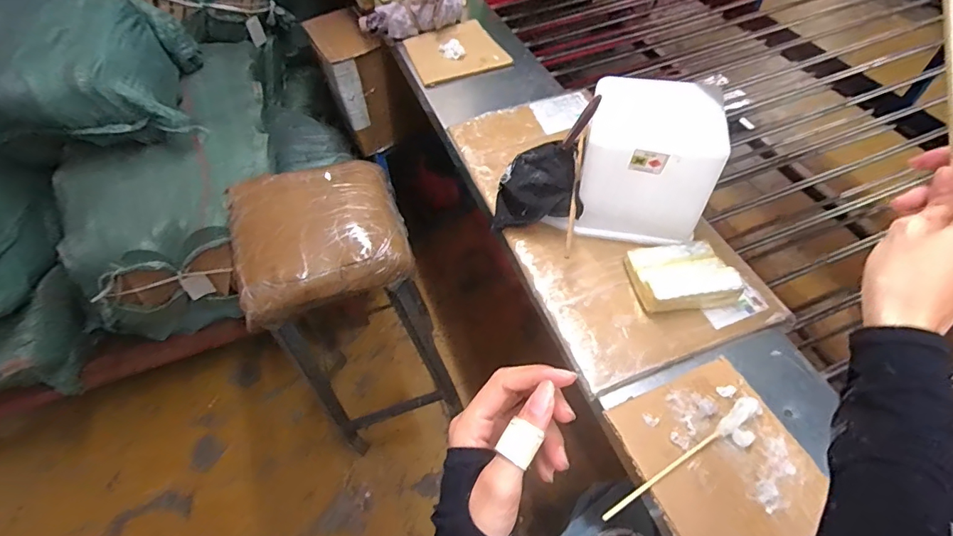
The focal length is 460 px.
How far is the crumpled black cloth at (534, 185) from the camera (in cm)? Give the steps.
Endpoints: (574, 146), (495, 229)
True size ≈ 15.8 cm
Size in the image = √((574 − 495)² + (229 − 146)²) = 115 px
Distance = focal length × true size / size in the image = 460 × 15.8 / 115 = 63.2 cm
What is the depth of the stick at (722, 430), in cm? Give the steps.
Endpoints: (604, 521), (755, 398)
True size ≈ 19.5 cm
Size in the image = √((755 − 604)² + (521 − 398)²) = 195 px
Distance = focal length × true size / size in the image = 460 × 19.5 / 195 = 46.0 cm
